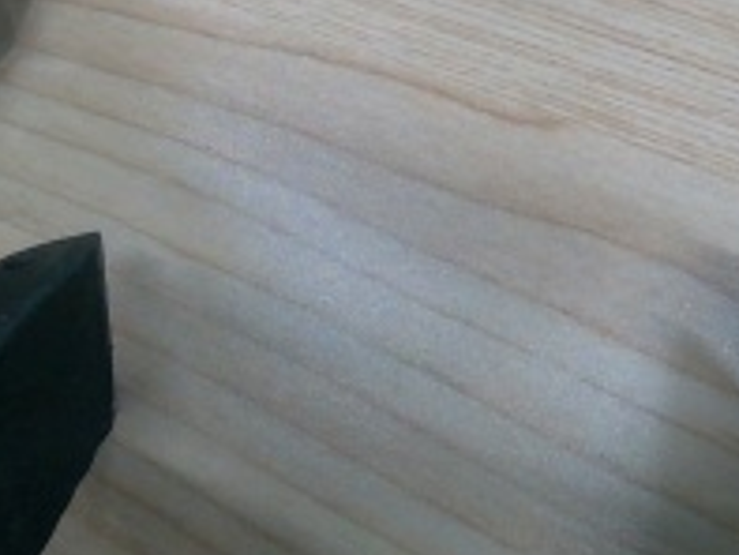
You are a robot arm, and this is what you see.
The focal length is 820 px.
The spot at (455, 159) and the wooden table at (590, 76) sit about 2.6 cm from each other.
In the comparison between the wooden table at (590, 76) and the spot at (482, 504), the closer to the camera is the spot at (482, 504).
Of the spot at (455, 159) and the spot at (403, 496), the more remote from the camera is the spot at (455, 159).
